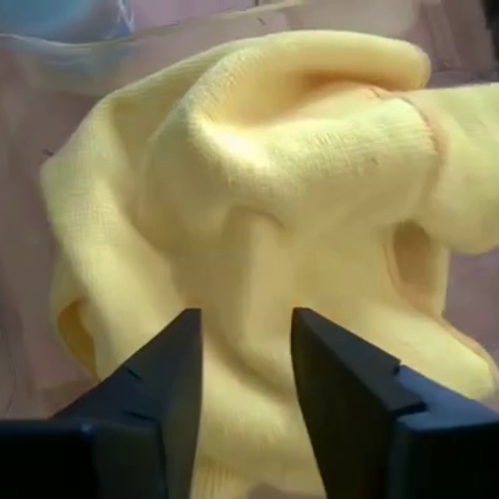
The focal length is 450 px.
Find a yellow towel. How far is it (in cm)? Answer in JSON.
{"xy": [275, 182], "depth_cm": 12.6}
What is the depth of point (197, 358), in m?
0.084
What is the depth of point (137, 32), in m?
0.225
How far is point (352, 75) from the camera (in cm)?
14.6
